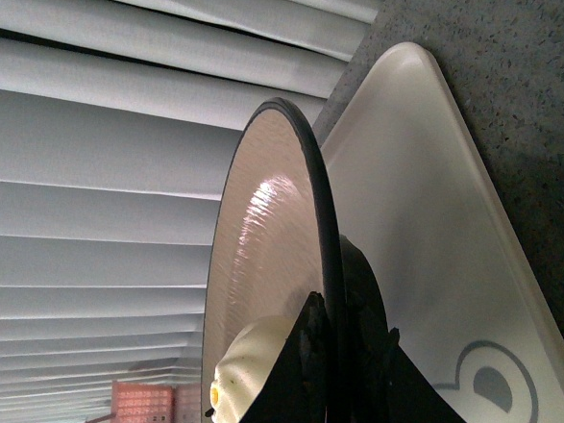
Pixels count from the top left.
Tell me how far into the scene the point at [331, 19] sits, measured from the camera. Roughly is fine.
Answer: about 252 mm
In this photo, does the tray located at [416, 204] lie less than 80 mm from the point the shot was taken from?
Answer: no
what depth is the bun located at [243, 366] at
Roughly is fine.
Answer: about 146 mm
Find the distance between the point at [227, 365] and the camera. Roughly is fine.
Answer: about 153 mm
